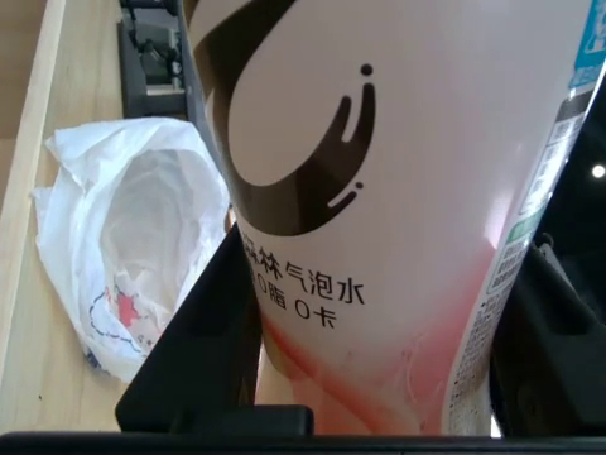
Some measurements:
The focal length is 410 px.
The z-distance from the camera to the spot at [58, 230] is 353 mm.
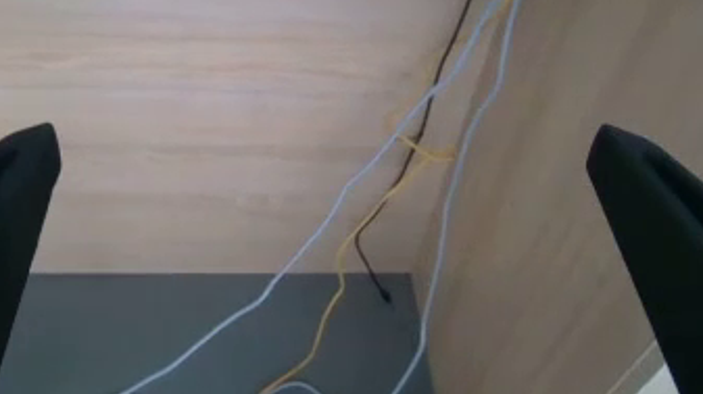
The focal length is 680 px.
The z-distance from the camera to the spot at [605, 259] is 682 mm.
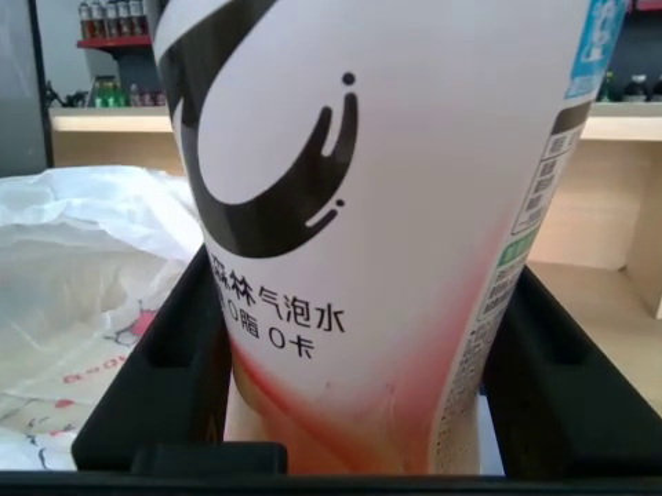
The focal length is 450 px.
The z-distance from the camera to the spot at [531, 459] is 79 mm.
